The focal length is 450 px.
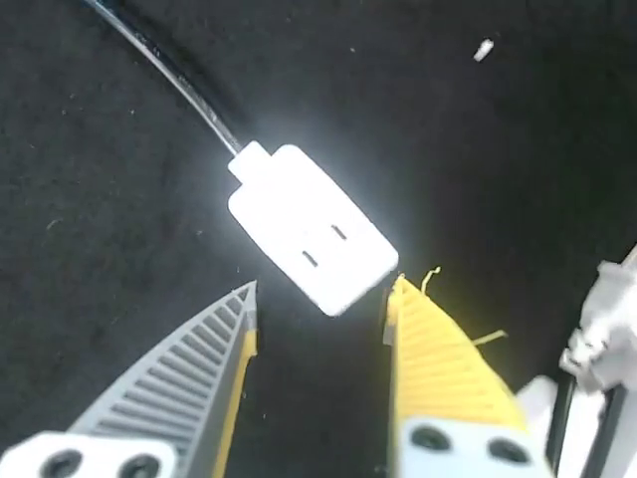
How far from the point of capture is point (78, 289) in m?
0.162

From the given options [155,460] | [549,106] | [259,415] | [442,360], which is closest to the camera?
[155,460]

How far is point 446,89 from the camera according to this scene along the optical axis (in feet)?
0.473

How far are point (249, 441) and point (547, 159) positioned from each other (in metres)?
0.145

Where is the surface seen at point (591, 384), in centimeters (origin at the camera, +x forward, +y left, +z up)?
(15.0, -9.4, -5.0)

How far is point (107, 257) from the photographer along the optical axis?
0.521 ft

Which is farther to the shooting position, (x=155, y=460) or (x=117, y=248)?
(x=117, y=248)

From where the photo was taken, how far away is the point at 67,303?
16.3cm

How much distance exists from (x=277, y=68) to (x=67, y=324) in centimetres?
11.6

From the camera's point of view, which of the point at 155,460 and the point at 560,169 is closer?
the point at 155,460

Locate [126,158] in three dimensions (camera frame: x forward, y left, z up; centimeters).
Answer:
(15.2, 6.1, 2.5)

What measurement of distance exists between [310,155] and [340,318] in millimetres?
58

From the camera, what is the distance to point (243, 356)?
0.364ft

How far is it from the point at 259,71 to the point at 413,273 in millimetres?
85

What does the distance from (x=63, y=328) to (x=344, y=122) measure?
124 mm

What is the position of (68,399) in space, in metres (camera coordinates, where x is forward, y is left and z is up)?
(0.170, 0.089, -0.062)

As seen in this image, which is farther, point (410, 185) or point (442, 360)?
point (410, 185)

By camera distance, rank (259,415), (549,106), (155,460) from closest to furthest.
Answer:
(155,460)
(549,106)
(259,415)

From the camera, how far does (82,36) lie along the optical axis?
5.73 inches

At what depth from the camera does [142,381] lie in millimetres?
90

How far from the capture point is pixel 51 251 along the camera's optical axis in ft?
0.523

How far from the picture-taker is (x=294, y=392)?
6.59 inches

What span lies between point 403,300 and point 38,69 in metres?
0.138
